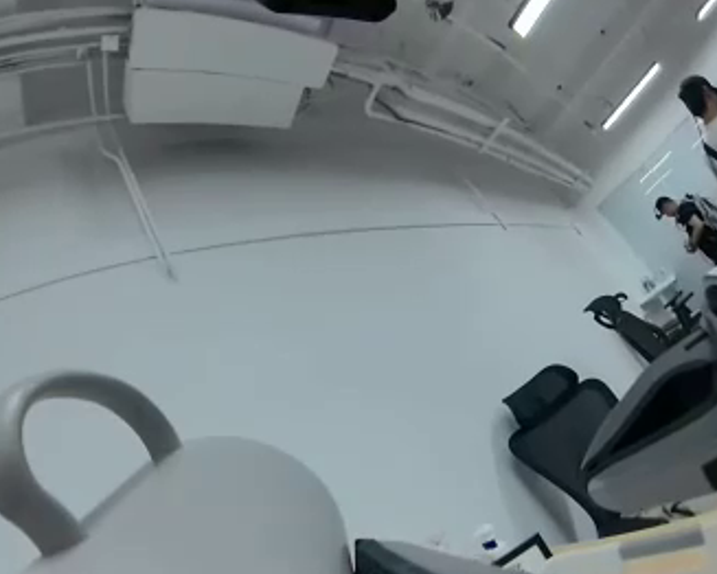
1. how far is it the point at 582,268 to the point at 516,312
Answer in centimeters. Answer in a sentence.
A string stretched from the point at 582,268 to the point at 516,312 would measure 212.0cm.
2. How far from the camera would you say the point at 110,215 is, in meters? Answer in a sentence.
From the lens, the point at 110,215 is about 1.135m away.
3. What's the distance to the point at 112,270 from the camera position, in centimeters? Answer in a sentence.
From where the picture was taken, the point at 112,270 is about 98.3cm away.
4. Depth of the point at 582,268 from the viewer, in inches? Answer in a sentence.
In camera coordinates, the point at 582,268 has a depth of 134.9in.
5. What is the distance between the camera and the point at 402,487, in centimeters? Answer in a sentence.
The depth of the point at 402,487 is 91.2cm.
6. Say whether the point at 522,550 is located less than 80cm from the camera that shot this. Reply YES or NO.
YES
